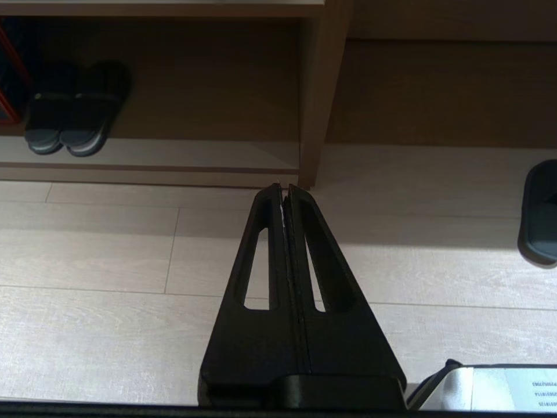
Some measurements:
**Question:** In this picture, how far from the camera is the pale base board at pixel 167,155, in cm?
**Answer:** 79.9 cm

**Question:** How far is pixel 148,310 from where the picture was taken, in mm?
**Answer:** 703 mm

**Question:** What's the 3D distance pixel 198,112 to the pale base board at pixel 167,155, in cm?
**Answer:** 13.6 cm

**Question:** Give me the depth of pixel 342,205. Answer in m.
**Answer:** 0.839 m

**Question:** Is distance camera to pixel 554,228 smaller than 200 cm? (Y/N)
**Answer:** Y

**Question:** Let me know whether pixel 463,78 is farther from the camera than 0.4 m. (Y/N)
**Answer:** Y

